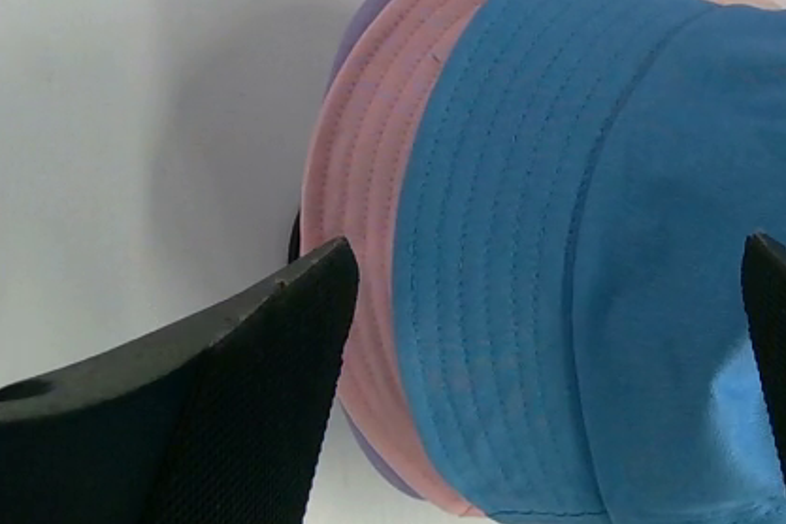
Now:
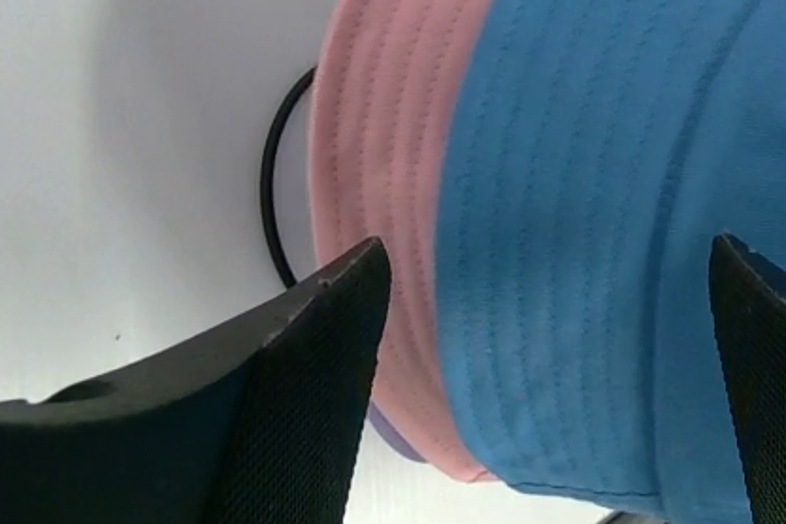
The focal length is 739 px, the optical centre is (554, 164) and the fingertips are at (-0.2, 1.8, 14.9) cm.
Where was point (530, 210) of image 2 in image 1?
[465, 266]
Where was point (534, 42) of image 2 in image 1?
[459, 135]
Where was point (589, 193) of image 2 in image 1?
[510, 249]
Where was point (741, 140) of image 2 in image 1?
[622, 197]
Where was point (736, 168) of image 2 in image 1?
[619, 220]
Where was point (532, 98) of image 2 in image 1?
[460, 178]
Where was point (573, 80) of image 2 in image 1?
[491, 161]
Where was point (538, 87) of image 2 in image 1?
[464, 169]
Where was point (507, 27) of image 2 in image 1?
[438, 124]
